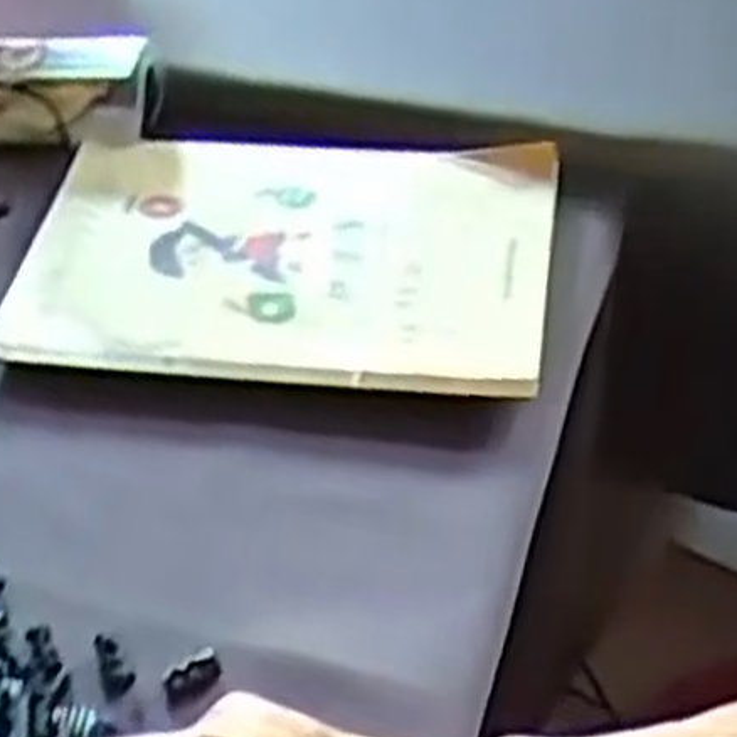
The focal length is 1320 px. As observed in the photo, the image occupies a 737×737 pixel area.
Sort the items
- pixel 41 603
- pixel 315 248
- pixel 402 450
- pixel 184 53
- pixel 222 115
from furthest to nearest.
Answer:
pixel 184 53 → pixel 222 115 → pixel 315 248 → pixel 402 450 → pixel 41 603

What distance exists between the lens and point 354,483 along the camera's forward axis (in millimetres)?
460

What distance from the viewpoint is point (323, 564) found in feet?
1.43

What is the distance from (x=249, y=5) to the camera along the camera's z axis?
887 mm

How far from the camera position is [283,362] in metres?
0.49

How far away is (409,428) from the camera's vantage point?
472mm

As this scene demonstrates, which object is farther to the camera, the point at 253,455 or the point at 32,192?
the point at 32,192

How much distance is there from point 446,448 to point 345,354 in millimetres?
56

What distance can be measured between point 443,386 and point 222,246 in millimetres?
119

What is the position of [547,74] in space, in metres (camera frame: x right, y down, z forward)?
(0.116, -0.191, 0.888)

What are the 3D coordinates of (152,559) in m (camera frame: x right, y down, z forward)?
(-0.072, 0.063, 0.434)

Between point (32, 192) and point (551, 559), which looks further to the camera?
point (551, 559)

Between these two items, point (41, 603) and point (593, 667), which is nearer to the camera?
point (41, 603)

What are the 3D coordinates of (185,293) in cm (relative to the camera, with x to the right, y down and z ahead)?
(-7.2, -2.9, 51.7)

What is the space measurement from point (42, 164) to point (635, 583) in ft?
1.46

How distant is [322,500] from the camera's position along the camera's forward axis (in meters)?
0.46

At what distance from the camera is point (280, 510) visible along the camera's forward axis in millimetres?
455

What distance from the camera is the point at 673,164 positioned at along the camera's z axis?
1.841 ft

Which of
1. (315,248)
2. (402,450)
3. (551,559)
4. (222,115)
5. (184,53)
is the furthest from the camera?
(184,53)

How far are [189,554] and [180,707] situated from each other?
0.202 ft

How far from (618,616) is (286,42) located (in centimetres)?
44.2

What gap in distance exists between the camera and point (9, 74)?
23.35 inches

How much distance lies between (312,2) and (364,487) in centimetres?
49.0
